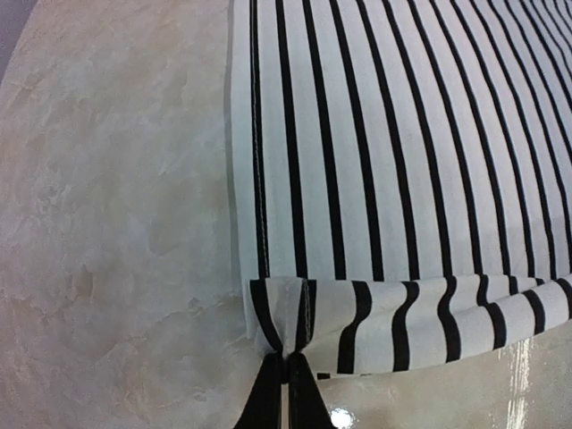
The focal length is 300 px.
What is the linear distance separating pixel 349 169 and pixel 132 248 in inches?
5.00

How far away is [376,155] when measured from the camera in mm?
152

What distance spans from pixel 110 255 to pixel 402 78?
20.2 cm

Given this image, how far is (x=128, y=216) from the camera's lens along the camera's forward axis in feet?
0.53

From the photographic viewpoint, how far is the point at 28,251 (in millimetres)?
168

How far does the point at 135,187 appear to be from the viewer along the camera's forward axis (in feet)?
0.54

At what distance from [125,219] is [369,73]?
0.547 ft

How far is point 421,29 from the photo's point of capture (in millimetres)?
165

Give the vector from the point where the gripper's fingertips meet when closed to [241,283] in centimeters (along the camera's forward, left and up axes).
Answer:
(5.5, 2.1, 1.6)

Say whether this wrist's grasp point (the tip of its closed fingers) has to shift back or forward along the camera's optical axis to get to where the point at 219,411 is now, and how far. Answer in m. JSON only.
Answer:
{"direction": "back", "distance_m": 0.033}

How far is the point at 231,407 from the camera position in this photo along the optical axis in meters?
0.06

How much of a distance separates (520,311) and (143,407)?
21.7 centimetres

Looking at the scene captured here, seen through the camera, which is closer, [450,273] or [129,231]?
[450,273]

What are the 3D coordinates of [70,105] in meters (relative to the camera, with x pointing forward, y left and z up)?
(0.187, 0.166, 0.082)

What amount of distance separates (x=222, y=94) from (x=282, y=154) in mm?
55

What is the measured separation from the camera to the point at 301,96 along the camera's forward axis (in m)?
0.16

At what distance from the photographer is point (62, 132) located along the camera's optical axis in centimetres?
18.3

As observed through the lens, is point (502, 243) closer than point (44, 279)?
Yes

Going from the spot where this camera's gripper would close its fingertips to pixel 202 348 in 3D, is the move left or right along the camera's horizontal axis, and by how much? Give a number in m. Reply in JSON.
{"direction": "left", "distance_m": 0.043}

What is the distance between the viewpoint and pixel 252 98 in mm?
167

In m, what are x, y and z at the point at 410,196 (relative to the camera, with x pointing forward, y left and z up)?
(0.146, -0.065, 0.007)

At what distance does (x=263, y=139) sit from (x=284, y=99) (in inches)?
1.07

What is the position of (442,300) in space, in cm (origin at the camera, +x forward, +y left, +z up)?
(13.1, -7.8, -4.5)

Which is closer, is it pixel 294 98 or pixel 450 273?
pixel 450 273

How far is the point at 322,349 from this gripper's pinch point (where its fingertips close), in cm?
4.2
